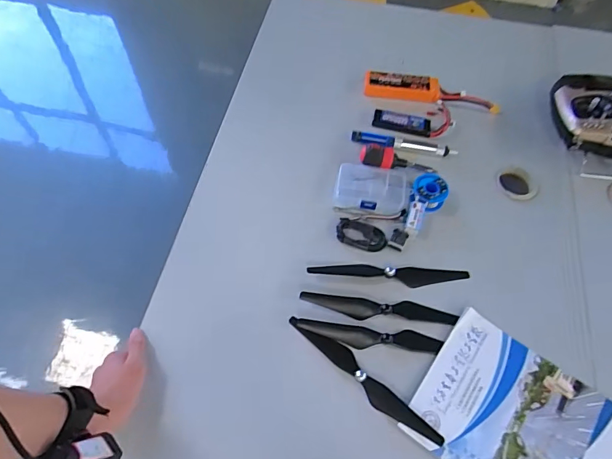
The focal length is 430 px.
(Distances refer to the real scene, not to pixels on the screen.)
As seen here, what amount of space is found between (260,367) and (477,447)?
28.0 cm

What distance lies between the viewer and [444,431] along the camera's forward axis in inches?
20.10

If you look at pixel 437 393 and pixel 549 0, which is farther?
pixel 549 0

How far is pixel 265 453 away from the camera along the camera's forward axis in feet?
1.720

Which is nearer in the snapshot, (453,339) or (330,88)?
(453,339)

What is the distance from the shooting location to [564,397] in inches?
20.99

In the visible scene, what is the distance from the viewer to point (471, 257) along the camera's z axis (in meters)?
0.625

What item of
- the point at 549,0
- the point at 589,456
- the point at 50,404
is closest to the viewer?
the point at 50,404

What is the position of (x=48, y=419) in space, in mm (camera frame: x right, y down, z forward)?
(-234, 173, 389)

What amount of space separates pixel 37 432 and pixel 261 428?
25.2 cm

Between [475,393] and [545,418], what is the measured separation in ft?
0.282

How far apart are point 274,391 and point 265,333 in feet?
0.248

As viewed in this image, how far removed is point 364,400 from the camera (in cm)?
53.4

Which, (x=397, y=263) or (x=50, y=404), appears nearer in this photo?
(x=50, y=404)

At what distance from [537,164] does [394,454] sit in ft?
1.612

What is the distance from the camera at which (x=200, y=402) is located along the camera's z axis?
1.811 feet

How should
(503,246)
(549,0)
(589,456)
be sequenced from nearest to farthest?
(589,456) → (503,246) → (549,0)

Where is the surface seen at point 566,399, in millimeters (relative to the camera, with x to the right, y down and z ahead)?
(323, 211, 532)

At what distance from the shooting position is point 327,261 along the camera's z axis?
617mm

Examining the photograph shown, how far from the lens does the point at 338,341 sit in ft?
1.851

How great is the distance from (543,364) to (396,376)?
19.0 cm

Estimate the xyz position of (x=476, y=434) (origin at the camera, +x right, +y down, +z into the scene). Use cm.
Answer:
(20.3, 24.4, 51.1)

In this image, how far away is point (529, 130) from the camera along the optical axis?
716 mm
